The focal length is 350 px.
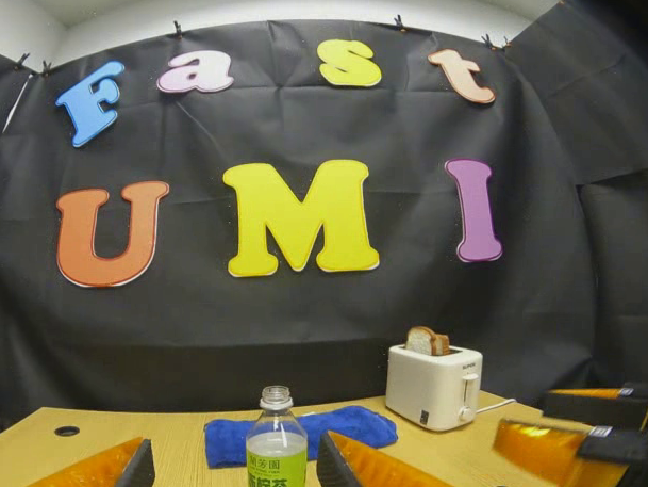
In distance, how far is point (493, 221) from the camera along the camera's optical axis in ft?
2.532

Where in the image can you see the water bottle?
[276,463]

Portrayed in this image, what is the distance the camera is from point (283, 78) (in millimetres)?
799

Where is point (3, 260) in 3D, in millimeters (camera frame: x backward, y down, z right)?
(-519, 6, -726)

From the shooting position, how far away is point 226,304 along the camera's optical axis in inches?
24.36

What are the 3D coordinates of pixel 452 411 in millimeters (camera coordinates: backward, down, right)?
(-484, 302, 242)

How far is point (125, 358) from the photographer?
549 mm

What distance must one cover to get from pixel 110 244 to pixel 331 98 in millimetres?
667

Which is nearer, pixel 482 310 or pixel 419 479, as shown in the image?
pixel 419 479

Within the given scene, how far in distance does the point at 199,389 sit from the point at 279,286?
28.9cm

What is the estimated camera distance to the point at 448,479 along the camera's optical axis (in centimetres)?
33.3

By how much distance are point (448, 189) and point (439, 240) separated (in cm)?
14.8

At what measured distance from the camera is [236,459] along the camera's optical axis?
0.370m

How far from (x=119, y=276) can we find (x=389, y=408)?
2.105ft

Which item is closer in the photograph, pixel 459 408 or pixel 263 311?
pixel 459 408

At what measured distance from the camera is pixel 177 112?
2.415 ft

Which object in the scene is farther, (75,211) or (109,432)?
(75,211)

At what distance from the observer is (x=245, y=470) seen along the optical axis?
0.355 meters
